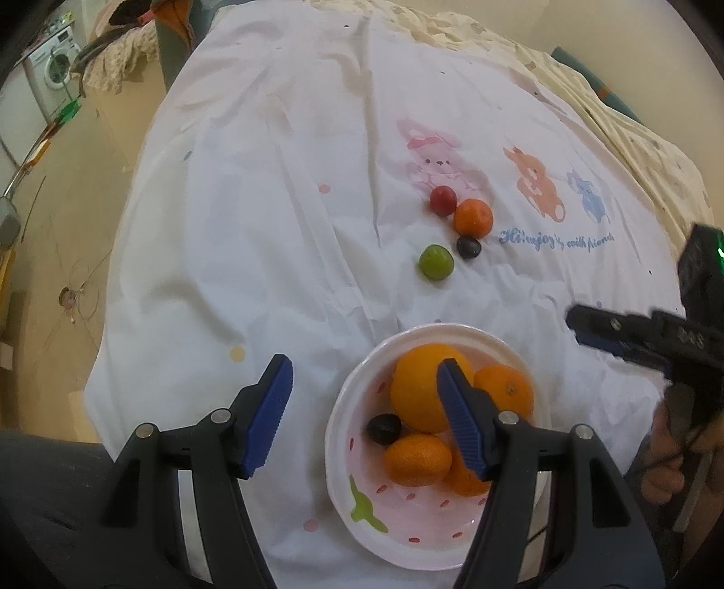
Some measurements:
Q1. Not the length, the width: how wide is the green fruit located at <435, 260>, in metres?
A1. 0.031

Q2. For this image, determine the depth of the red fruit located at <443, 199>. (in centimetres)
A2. 27.3

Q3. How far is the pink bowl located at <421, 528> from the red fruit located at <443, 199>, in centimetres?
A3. 30.1

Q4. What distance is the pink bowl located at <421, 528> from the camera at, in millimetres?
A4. 147

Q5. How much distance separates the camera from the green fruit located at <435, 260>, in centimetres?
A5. 23.6

